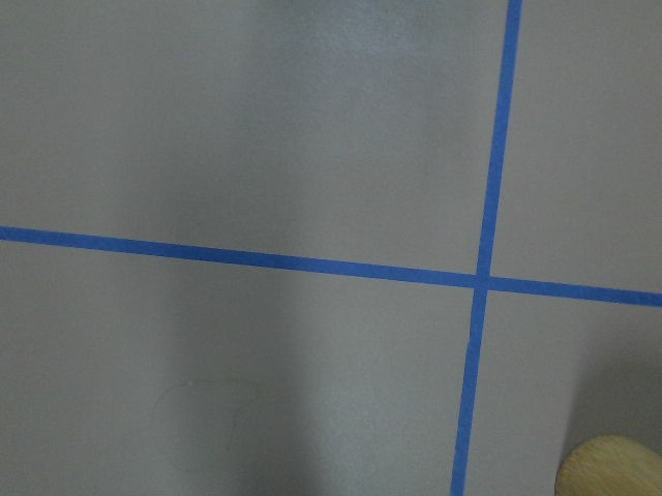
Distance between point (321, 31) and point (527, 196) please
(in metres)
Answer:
0.191 metres
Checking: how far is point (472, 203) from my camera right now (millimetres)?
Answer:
347 millimetres
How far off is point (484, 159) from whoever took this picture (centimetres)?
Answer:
34.6 centimetres
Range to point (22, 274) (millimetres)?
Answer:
351 millimetres
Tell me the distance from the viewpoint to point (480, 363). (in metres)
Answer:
0.350 metres
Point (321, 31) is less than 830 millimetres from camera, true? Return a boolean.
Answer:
true
